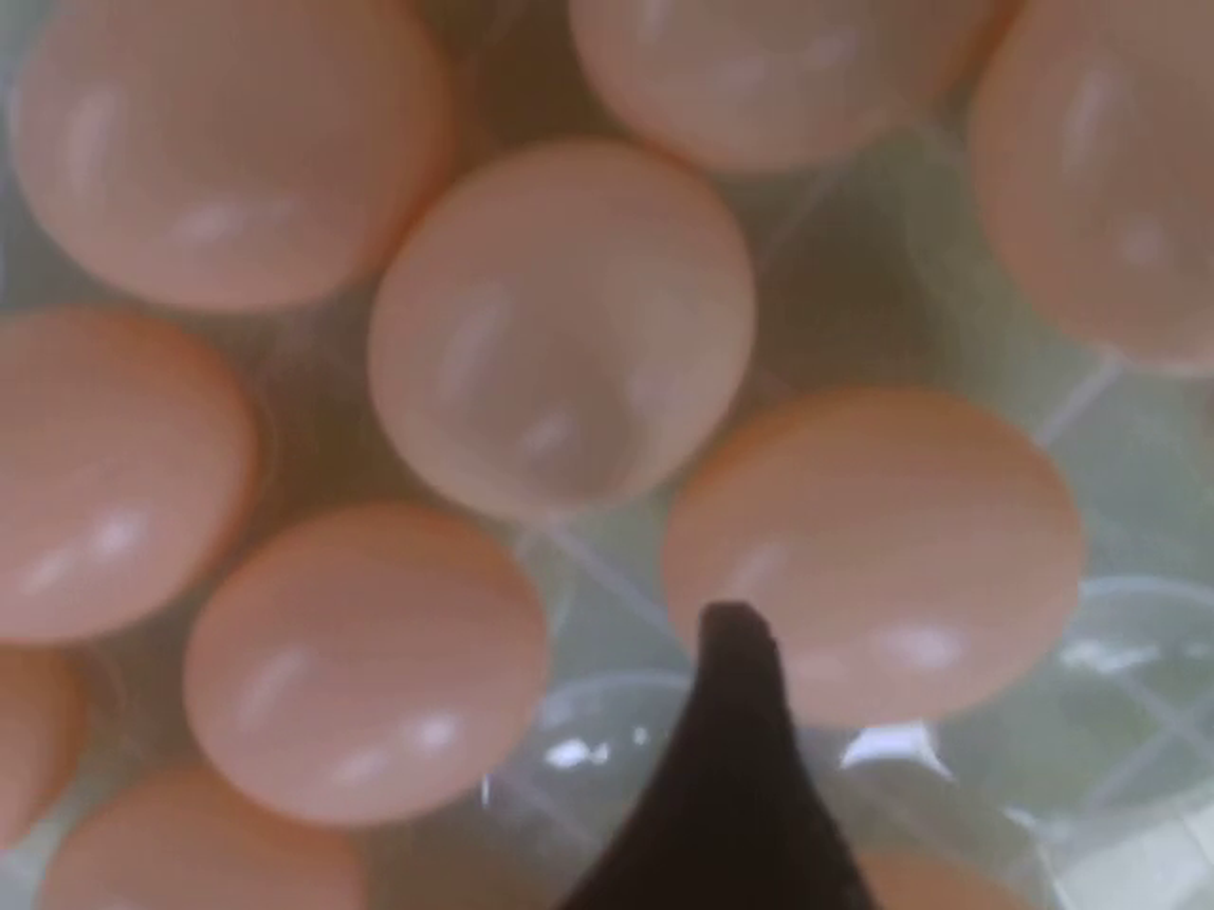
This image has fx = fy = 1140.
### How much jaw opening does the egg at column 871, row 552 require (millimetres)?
54 millimetres

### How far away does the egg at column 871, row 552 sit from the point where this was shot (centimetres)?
14.3 centimetres

